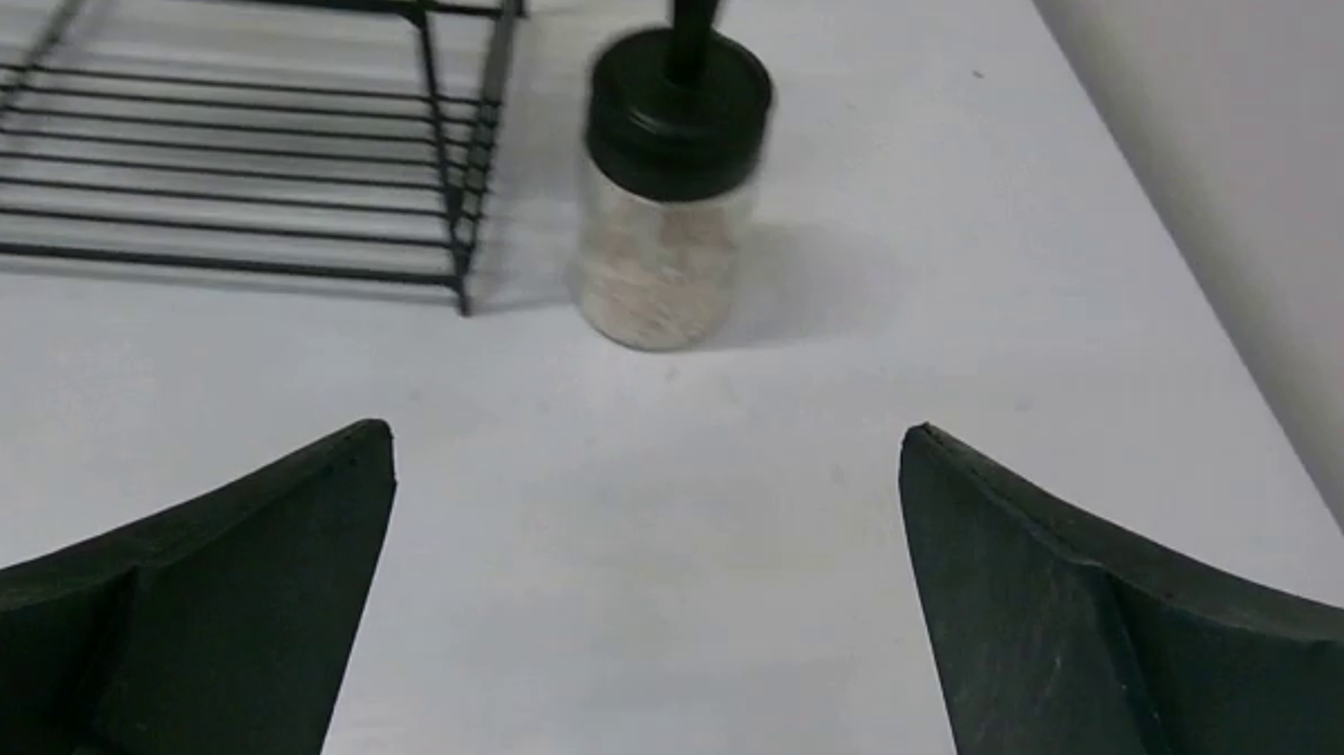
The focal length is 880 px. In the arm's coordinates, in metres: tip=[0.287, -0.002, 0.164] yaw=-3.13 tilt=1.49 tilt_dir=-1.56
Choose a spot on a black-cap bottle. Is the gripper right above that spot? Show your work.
Black-cap bottle: at (668, 216)
Going straight down, the gripper lands at: (616, 682)
Error right in the picture: about 0.008 m
Error up in the picture: about 0.128 m
Picture right, in the arm's axes = (cos(yaw), sin(yaw)) = (cos(-3.13), sin(-3.13)) = (-1.000, -0.012)
Picture up, in the arm's axes = (-sin(yaw), cos(yaw)) = (0.012, -1.000)
Move = error right * picture right + error up * picture up = 0.008 * (-1.000, -0.012) + 0.128 * (0.012, -1.000) = (-0.006, -0.128) m
New position = tip + move = (0.287, -0.002) + (-0.006, -0.128) = (0.281, -0.130) m
Length of the move = sqrt((-0.006)^2 + (-0.128)^2) = 0.128 m
Lined up (within 0.02 m)? 0.128 >= 0.02, so no
